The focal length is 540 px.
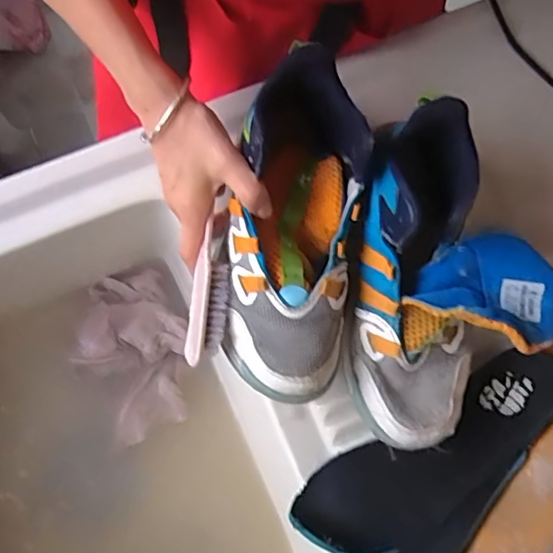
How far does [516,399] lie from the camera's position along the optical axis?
45.1 cm

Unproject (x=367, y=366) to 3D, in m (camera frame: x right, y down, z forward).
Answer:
(0.064, 0.064, 0.406)

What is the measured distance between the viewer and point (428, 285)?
407 millimetres

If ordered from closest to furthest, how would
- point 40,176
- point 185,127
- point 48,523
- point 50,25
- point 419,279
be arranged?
1. point 185,127
2. point 419,279
3. point 40,176
4. point 48,523
5. point 50,25

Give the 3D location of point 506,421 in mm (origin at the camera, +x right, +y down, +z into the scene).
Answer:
(174, 110, 449)

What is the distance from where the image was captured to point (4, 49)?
55.09 inches

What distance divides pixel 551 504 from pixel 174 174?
1.166 feet

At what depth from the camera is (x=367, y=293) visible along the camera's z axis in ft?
1.336

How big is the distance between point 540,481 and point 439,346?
0.390ft

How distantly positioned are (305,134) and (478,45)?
0.766 feet

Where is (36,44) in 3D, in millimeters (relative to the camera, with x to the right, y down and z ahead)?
(-677, -658, 1434)

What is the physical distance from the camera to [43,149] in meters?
1.409

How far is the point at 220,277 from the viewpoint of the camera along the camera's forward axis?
39.5 cm

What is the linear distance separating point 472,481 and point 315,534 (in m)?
0.124

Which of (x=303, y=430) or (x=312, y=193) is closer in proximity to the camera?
(x=312, y=193)

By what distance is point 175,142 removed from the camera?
1.218 feet

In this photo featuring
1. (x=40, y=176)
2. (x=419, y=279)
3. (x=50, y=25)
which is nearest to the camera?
(x=419, y=279)

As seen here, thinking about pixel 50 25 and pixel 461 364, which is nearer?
pixel 461 364

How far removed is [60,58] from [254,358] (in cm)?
137.7

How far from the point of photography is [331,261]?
385 mm

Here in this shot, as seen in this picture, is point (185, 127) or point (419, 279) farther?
point (419, 279)

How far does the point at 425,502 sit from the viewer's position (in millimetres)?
434

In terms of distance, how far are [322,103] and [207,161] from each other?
10.4 cm
